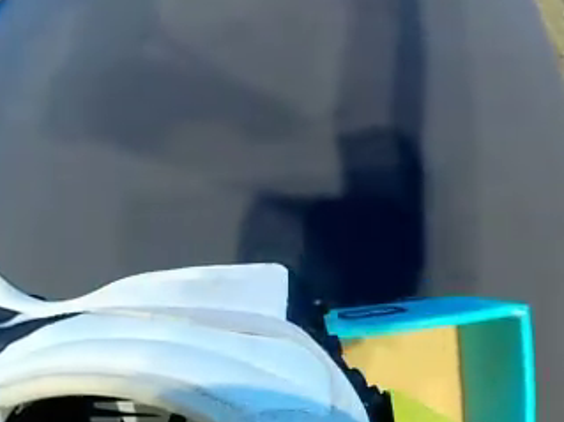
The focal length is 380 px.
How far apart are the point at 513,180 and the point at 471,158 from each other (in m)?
0.062

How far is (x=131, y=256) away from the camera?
40.0 cm

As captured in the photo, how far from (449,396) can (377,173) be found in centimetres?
26.0

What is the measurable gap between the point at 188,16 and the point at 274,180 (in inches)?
10.80

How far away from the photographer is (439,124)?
40.3cm

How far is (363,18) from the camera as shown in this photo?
43.8 centimetres

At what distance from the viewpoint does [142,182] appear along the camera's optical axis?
41.5 centimetres

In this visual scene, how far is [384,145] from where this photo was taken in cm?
40.2

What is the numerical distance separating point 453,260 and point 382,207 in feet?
0.321

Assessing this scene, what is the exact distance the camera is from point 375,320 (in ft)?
0.837

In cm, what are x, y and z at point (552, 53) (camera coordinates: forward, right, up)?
(41.8, 38.6, 25.5)

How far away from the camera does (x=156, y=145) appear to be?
42.2cm

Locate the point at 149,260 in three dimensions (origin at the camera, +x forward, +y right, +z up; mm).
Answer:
(398, -150, -51)

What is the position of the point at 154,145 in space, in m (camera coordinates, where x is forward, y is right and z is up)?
(0.422, -0.153, 0.078)

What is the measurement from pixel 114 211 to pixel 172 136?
0.109m

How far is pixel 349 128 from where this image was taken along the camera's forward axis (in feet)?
1.340

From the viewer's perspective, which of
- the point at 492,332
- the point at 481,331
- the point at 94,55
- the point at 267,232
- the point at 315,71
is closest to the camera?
the point at 492,332

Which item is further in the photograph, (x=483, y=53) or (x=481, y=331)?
(x=483, y=53)

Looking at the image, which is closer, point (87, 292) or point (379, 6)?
point (87, 292)

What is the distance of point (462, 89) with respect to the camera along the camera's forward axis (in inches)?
16.16

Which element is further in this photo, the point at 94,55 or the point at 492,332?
the point at 94,55

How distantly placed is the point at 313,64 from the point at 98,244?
0.330m

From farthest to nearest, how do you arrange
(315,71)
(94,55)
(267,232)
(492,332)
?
(94,55) → (315,71) → (267,232) → (492,332)
